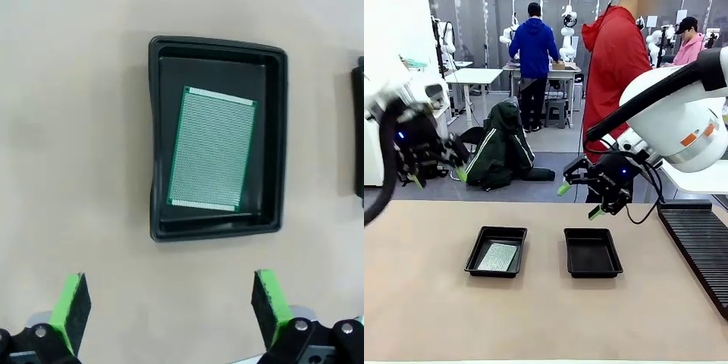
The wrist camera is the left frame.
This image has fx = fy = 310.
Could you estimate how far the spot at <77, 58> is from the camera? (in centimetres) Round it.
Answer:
27 centimetres.
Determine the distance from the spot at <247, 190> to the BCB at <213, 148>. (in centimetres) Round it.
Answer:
6 centimetres.
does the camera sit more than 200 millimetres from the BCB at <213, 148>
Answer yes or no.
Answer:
Yes.
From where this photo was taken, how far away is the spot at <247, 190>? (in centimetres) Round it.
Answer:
33 centimetres.
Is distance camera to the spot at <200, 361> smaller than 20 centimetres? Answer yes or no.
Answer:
No.
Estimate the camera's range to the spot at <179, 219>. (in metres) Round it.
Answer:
0.32 metres.
